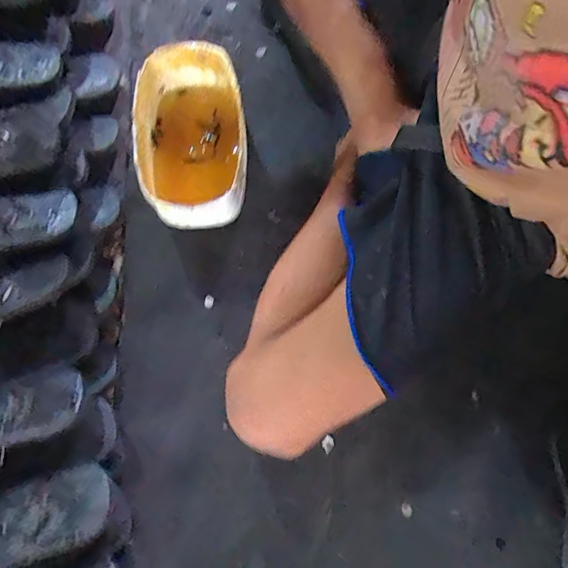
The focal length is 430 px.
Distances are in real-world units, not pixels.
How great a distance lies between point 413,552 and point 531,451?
0.586 feet

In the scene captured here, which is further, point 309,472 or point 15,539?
point 309,472

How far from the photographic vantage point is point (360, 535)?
500mm

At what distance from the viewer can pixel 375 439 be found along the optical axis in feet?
1.701

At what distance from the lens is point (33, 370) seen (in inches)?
19.27

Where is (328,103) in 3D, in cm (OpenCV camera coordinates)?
(6.5, -26.6, 62.8)

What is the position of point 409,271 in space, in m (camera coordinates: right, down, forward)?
(0.125, -0.013, 0.424)

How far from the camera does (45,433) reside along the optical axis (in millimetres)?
459

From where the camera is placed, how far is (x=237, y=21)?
2.025ft

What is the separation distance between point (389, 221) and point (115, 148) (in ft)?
1.261

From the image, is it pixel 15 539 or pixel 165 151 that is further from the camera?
pixel 165 151

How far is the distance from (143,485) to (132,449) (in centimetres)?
4.3

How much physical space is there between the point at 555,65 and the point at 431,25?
26.7 cm

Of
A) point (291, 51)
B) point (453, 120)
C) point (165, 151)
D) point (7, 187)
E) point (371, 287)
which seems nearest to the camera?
point (453, 120)

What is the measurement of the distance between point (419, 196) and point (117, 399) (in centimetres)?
42.0

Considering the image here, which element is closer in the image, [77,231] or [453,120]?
[453,120]

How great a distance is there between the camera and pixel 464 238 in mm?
421

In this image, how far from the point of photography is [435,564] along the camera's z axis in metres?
0.485

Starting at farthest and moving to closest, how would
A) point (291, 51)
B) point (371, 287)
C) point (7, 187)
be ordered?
point (291, 51)
point (7, 187)
point (371, 287)

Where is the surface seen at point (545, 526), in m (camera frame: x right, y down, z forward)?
(0.294, 0.272, 0.480)

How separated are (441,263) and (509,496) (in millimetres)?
293

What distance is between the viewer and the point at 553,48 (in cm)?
22.3

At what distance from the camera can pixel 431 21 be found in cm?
44.0
